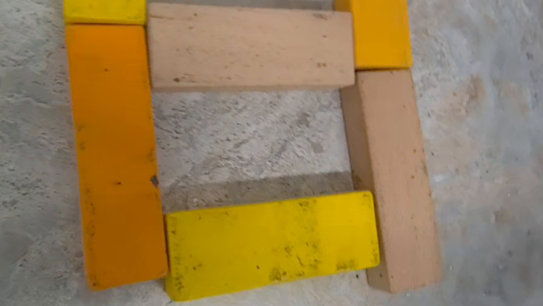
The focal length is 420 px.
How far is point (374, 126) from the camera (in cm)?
18.3
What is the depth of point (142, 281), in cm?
14.7
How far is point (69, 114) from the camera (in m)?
0.159
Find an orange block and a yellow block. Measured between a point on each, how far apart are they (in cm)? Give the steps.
Orange block: at (107, 48), depth: about 15.3 cm
Yellow block: at (237, 249), depth: about 15.8 cm
Offset in the image plane: about 8.4 cm
Depth offset = 15.8 - 15.3 = 0.5 cm
Total distance = sqrt(offset in the image plane^2 + depth offset^2) = sqrt(8.4^2 + 0.5^2) = 8.4 cm
